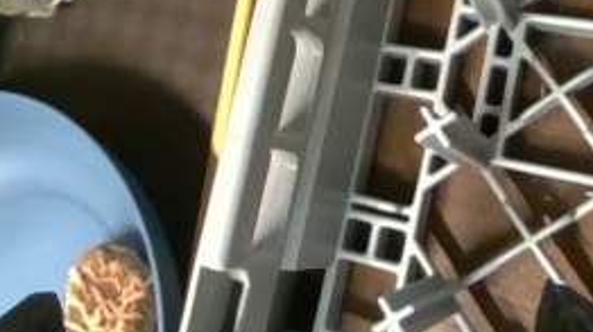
camera distance difference the surface at <100, 156> vs the surface at <284, 141> (m) = 0.062
camera distance difference the surface at <80, 32> vs the surface at <322, 91> (m) = 0.107
camera distance difference the surface at <116, 7> vs the surface at <521, 287> (m) = 0.076
measured depth of the surface at <78, 93> (m) = 0.357
